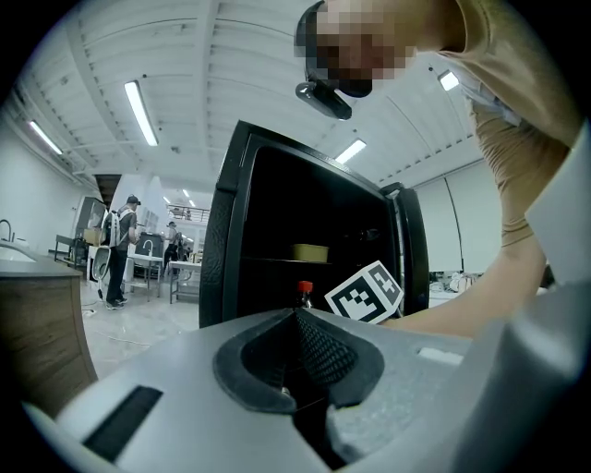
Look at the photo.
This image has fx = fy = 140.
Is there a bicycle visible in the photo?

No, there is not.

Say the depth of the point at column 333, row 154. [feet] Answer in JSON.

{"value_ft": 8}

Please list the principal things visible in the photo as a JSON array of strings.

["black cabinet-like appliance with an open door", "black-and-white patterned marker", "black gripper fingers", "small red-topped object", "yellowish container", "person with a pixelated face", "people in the background", "ceiling lights", "wooden-sided counter", "tables"]

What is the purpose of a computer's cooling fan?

A cooling fan moves heat away from a computer's components to prevent them from overheating.

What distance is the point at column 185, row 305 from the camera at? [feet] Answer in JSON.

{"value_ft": 7}

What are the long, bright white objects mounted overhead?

Ceiling lights.

